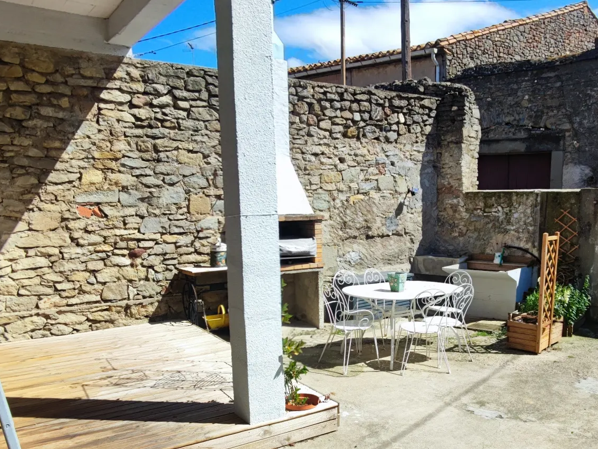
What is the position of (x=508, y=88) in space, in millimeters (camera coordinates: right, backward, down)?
(4439, -11264, -2846)

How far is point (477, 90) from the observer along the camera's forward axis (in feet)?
38.5

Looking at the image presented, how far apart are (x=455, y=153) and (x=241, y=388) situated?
556 centimetres

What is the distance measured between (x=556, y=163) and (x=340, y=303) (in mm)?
7364

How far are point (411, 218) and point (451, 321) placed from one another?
111 inches

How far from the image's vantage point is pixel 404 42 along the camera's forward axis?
11.6m

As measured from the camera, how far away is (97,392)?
374 cm

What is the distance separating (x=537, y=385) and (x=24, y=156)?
490cm

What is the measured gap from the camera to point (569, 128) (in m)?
10.5

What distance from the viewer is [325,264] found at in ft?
22.8

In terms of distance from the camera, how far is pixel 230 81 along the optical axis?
305cm

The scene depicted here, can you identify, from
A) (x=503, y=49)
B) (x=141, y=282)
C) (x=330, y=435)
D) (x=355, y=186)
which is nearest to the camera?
(x=330, y=435)

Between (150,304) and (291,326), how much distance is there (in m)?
1.73

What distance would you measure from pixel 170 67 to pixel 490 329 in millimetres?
4520

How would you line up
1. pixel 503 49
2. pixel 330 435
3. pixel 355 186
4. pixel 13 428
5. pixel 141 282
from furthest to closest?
1. pixel 503 49
2. pixel 355 186
3. pixel 141 282
4. pixel 330 435
5. pixel 13 428

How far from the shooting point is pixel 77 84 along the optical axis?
5.35 meters

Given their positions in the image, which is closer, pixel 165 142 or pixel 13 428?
pixel 13 428

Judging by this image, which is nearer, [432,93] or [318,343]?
[318,343]

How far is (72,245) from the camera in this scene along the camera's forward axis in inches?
210

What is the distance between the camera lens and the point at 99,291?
546 cm

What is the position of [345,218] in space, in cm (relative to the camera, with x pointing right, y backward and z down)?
(63, -709, -6)

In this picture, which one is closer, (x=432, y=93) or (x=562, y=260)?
(x=562, y=260)

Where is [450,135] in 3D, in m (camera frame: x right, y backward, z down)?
(2.20, -7.71, -1.26)
